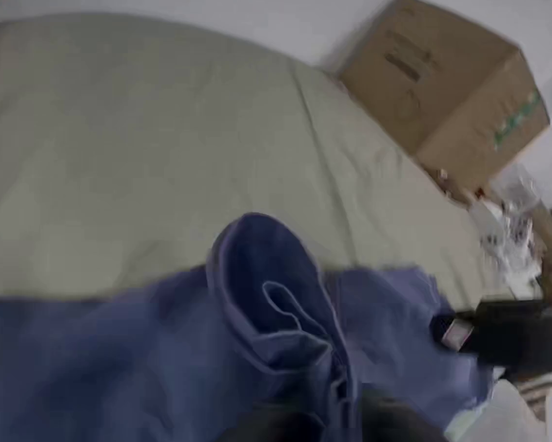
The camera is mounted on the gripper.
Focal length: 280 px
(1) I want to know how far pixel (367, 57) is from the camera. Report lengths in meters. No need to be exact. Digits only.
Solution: 0.96
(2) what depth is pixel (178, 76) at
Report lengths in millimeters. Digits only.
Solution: 430
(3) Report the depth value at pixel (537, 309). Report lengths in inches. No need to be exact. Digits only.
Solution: 4
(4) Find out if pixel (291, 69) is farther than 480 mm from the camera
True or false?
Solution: true
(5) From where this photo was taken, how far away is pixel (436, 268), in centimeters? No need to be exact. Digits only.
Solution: 36
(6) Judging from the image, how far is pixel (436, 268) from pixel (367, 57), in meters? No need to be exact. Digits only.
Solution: 0.94
